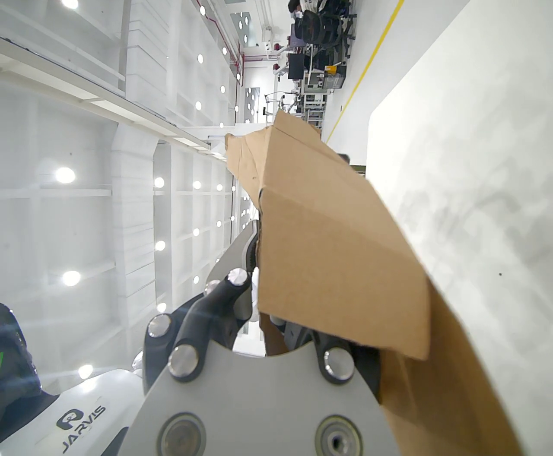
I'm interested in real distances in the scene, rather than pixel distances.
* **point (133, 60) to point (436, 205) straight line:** 550.1 centimetres
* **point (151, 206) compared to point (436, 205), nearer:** Point (436, 205)
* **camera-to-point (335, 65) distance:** 306.4 centimetres
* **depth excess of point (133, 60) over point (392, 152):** 333.5 centimetres
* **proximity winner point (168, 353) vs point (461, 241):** Point (168, 353)
